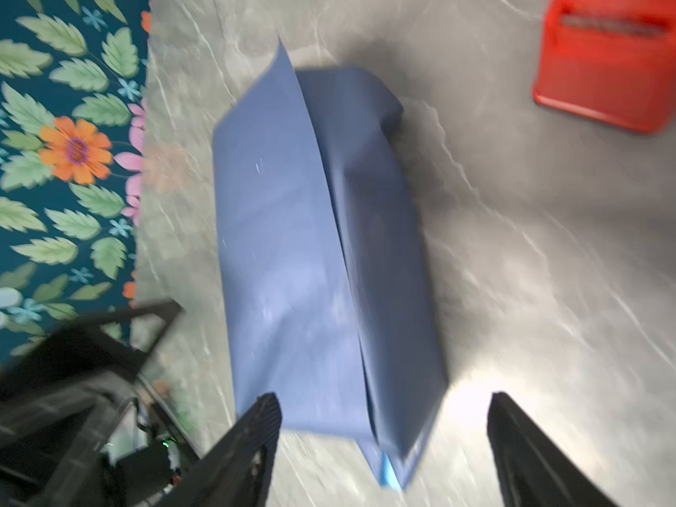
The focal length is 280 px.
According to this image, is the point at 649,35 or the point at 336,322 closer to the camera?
the point at 649,35

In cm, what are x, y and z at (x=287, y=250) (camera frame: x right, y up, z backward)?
(-2.7, 0.2, -17.0)

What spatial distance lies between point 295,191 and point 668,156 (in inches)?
7.30

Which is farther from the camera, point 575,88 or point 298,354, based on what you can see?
point 298,354

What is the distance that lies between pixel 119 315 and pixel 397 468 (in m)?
0.229

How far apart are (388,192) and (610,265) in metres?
0.122

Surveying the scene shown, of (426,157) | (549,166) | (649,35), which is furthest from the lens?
(426,157)

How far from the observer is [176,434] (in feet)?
1.563

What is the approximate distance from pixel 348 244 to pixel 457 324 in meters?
0.096

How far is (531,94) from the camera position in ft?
0.478

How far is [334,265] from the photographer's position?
0.146m

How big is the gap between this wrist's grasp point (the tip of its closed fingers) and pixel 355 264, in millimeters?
63

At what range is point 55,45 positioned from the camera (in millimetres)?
541

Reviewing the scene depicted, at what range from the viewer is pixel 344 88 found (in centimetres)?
16.6

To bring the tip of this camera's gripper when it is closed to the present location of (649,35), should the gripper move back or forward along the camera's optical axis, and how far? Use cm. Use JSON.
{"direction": "back", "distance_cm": 2.2}

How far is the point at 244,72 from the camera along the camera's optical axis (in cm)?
34.7

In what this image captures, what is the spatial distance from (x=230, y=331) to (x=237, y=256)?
0.172 ft

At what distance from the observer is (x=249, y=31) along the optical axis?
1.113 feet

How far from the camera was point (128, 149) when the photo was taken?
633mm

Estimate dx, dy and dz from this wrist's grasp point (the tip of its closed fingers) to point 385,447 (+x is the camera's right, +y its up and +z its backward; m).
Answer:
(0.009, -0.038, -0.040)

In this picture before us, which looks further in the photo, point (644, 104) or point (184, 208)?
point (184, 208)

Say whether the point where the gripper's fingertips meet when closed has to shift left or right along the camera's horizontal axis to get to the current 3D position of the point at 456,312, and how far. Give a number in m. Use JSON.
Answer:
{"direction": "right", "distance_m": 0.066}

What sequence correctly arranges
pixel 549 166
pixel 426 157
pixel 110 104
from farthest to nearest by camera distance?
pixel 110 104
pixel 426 157
pixel 549 166

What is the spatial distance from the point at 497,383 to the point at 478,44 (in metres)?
0.202

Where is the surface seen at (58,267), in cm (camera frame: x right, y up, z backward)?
(-50.5, -2.2, -61.1)

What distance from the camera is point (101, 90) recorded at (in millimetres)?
589

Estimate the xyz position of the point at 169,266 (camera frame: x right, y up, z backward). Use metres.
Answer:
(-0.265, -0.019, -0.503)
